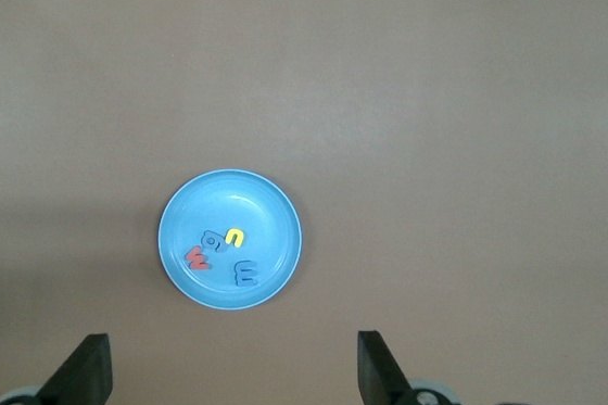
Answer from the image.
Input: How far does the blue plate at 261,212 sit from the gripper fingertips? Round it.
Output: About 17in.
